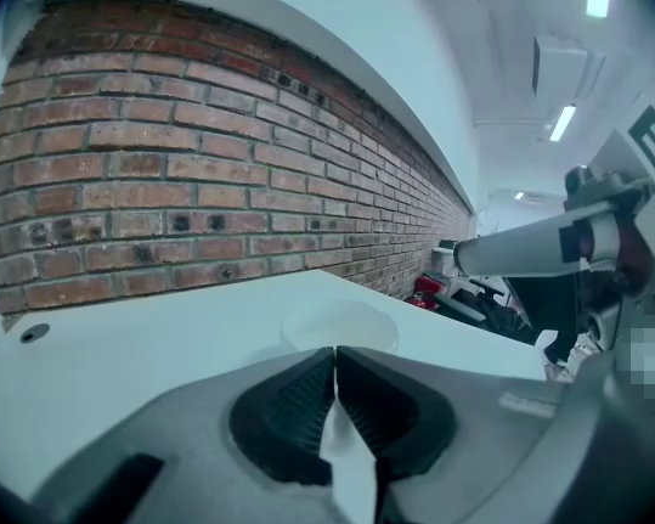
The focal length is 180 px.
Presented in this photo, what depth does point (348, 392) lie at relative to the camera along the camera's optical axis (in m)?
0.095

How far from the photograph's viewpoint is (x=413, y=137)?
0.870 m

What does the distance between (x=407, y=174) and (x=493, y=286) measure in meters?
0.843

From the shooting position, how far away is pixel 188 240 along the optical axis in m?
0.342

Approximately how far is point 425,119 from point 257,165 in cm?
86.4

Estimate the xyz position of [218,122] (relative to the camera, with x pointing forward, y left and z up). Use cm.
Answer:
(31.6, 24.5, 31.3)

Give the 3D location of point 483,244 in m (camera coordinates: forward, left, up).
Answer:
(0.096, -0.099, 0.011)

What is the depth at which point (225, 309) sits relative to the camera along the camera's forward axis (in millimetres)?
316

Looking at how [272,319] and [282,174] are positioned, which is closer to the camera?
[272,319]

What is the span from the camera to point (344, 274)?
730 mm

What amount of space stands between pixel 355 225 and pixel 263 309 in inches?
19.95

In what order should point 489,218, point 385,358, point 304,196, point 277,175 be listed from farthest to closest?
1. point 489,218
2. point 304,196
3. point 277,175
4. point 385,358

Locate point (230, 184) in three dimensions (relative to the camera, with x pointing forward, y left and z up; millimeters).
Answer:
(376, 224, 179)

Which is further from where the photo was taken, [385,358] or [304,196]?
[304,196]

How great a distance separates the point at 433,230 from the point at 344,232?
1.196m

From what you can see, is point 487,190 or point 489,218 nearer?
point 487,190

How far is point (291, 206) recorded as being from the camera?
502mm

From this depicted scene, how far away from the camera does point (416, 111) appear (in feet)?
2.054

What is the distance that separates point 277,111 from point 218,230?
0.350 m

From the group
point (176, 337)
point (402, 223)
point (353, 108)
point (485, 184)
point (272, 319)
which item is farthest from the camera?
point (485, 184)

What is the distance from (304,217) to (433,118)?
0.958m

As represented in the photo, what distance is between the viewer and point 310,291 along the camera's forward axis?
43.9cm

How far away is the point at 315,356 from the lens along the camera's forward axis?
0.314 feet
